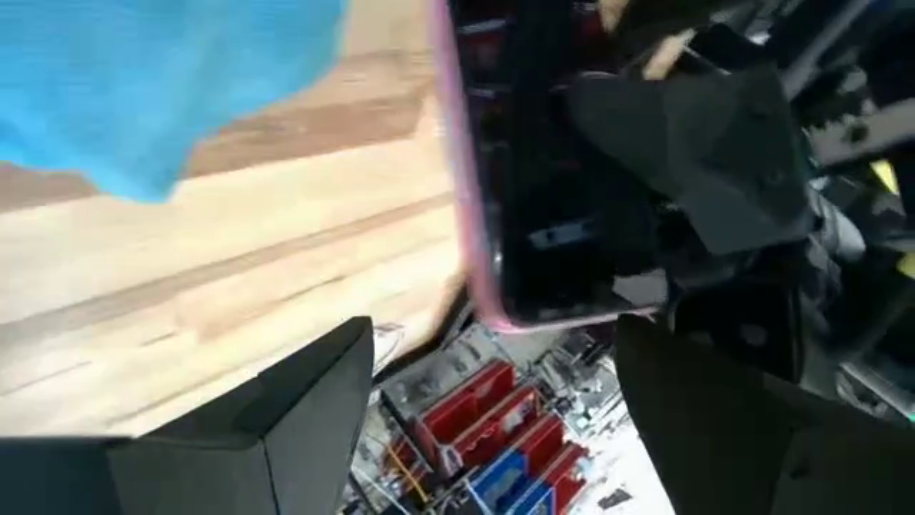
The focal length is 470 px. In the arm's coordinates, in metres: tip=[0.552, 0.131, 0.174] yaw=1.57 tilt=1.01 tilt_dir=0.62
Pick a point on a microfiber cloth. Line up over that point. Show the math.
Microfiber cloth: at (132, 73)
Going straight down, the gripper lands at: (182, 11)
Error right in the picture ~ -0.026 m
Error up in the picture ~ -0.011 m
Picture right, in the arm's axes = (cos(yaw), sin(yaw)) = (cos(1.57), sin(1.57)) = (0.001, 1.000)
Picture up, in the arm's axes = (-sin(yaw), cos(yaw)) = (-1.000, 0.001)
Move = error right * picture right + error up * picture up = -0.026 * (0.001, 1.000) + (-0.011) * (-1.000, 0.001) = (0.011, -0.026) m
Target = tip + move = (0.552, 0.131) + (0.011, -0.026) = (0.563, 0.105) m
Length of the move = sqrt(0.011**2 + (-0.026)**2) = 0.028 m
Lined up before moving (within 0.02 m)? 0.028 >= 0.02, so no
